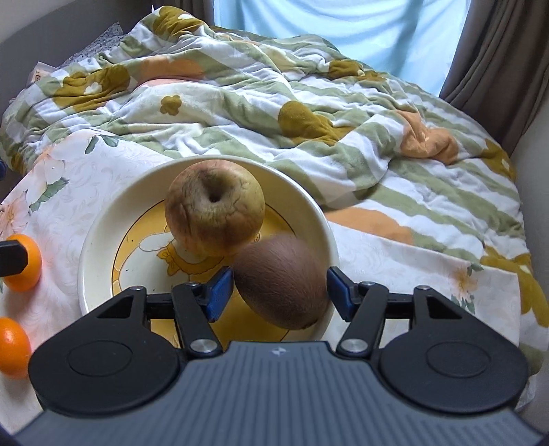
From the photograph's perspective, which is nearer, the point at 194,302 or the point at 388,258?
the point at 194,302

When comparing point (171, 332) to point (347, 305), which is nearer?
point (347, 305)

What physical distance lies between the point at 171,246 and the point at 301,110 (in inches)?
18.23

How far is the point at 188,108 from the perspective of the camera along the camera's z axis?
0.580 meters

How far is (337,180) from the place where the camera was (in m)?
0.426

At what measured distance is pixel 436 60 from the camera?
0.894m

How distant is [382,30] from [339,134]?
0.822m

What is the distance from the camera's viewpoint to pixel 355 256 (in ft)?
0.703

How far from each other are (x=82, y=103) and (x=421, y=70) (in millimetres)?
1454

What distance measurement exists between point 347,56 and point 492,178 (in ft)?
2.977

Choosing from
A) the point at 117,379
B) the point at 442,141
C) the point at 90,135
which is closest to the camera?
the point at 117,379

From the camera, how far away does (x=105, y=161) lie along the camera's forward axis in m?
0.254

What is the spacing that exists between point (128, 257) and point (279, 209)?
134 millimetres

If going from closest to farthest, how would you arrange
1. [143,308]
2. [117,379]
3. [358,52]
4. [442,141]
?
1. [117,379]
2. [143,308]
3. [442,141]
4. [358,52]

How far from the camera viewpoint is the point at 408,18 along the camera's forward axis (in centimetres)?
80.7

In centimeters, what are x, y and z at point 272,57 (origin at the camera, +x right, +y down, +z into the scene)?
(-1.8, -51.1, 74.7)

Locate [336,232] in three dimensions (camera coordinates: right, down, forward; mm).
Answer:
(56, 21, 238)

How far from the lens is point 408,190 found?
520 millimetres

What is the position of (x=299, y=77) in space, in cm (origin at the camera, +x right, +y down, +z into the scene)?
(7.3, -44.6, 77.5)

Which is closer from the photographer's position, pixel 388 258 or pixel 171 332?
pixel 171 332

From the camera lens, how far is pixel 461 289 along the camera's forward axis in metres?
0.195

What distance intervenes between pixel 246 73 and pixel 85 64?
0.673 meters

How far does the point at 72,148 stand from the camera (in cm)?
26.7
